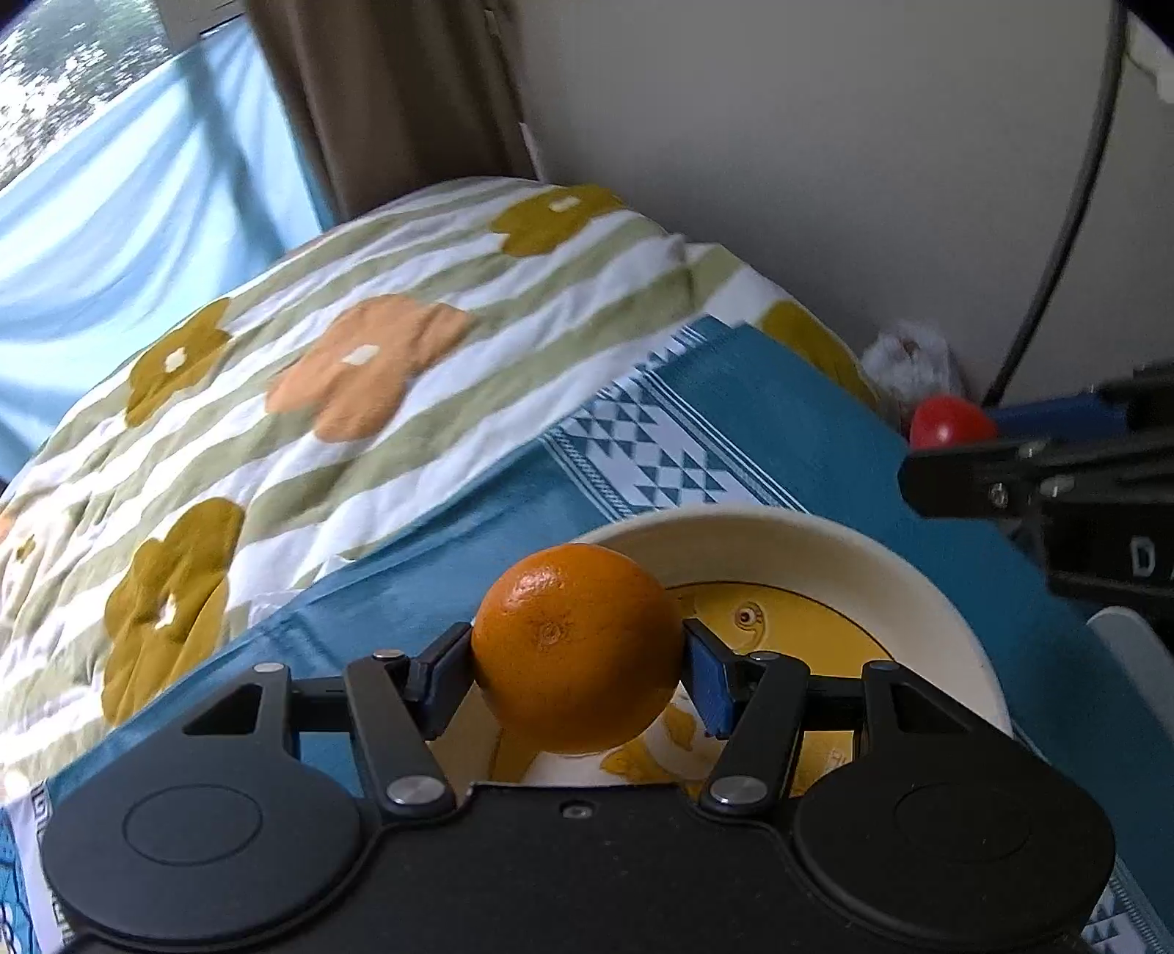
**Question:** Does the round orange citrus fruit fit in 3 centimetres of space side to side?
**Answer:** No

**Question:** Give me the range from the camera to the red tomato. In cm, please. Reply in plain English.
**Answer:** It's roughly 12.3 centimetres from the lens.

